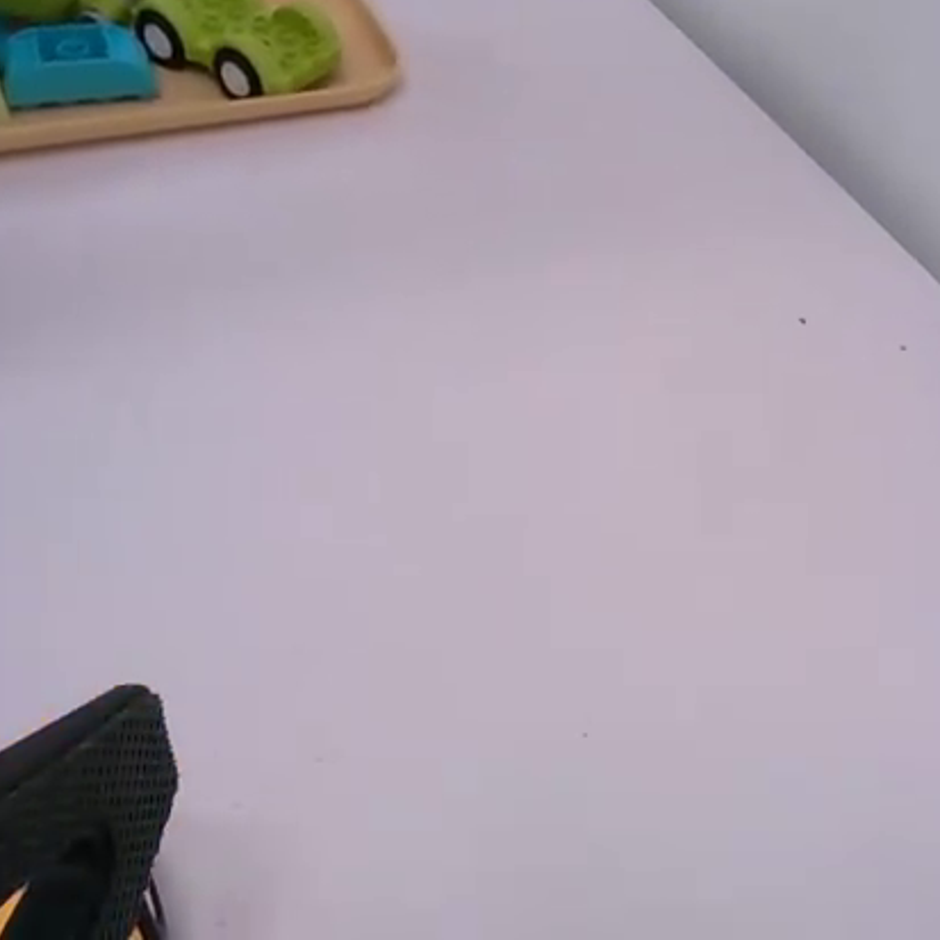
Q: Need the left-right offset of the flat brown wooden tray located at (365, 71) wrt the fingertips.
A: 12.2 cm to the left
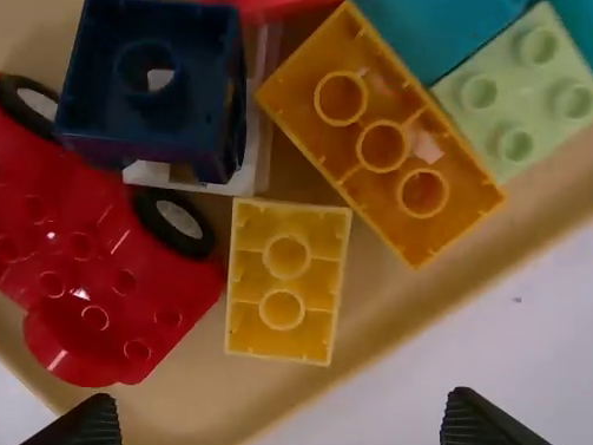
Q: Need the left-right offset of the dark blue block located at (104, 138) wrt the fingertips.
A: 3.6 cm to the left
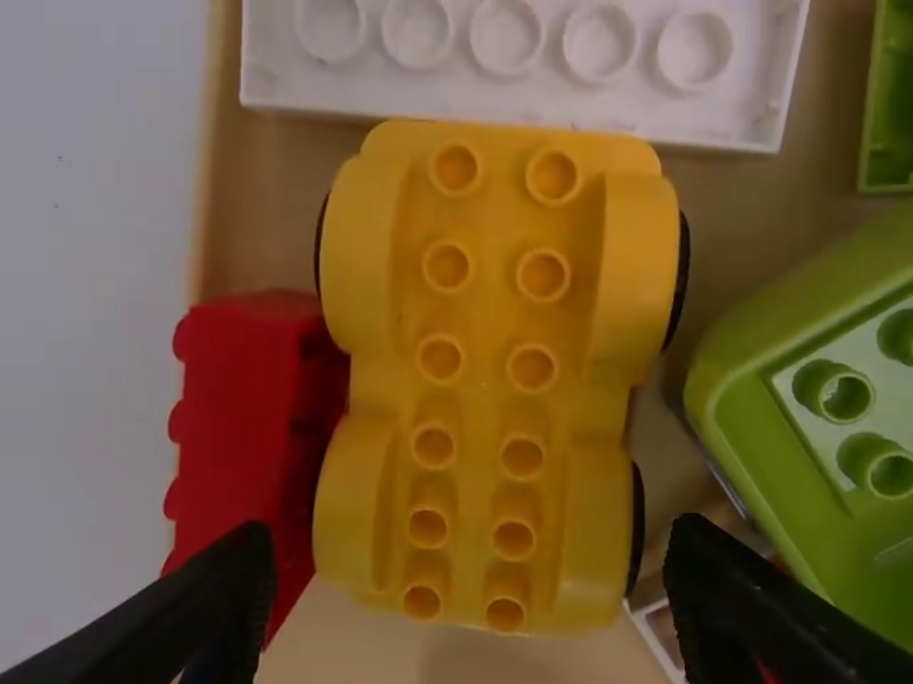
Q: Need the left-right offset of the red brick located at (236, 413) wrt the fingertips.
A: 4.1 cm to the left
